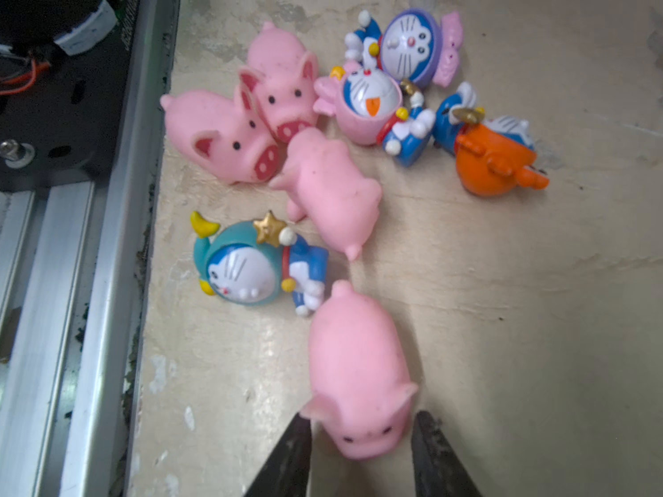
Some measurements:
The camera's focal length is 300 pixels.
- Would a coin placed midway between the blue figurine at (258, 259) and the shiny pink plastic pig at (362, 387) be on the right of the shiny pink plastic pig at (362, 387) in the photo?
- no
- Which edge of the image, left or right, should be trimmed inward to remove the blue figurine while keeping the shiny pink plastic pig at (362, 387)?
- left
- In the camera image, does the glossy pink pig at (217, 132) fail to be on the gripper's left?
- no
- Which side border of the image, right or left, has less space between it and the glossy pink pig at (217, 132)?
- left
